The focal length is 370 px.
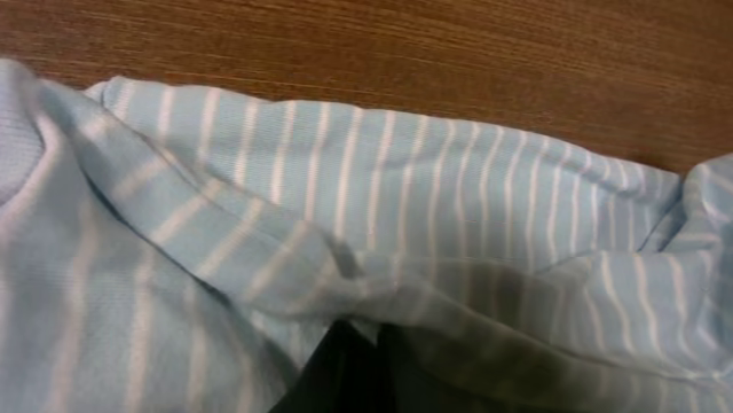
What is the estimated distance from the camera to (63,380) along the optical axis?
3.03 inches

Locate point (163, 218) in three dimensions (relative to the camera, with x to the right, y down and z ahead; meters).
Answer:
(-0.050, 0.003, 0.091)

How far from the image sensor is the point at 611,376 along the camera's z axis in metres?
0.119

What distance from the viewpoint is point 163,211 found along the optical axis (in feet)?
0.300

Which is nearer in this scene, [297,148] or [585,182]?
[297,148]

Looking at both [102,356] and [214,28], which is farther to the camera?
[214,28]

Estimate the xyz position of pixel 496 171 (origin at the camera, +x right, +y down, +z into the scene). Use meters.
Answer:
(0.044, -0.012, 0.128)

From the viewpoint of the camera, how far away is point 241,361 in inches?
3.57

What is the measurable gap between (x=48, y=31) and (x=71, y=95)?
0.81 inches

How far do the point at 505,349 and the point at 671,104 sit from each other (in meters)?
0.152

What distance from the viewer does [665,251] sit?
141 mm

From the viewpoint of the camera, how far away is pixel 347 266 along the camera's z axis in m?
0.106

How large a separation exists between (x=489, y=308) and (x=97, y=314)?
0.105 m

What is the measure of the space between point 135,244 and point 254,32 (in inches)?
2.75

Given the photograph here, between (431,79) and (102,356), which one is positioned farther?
(431,79)

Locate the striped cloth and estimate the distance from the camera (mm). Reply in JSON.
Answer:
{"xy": [378, 207], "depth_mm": 113}

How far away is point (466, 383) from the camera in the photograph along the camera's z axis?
114 mm

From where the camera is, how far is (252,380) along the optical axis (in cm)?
9.0
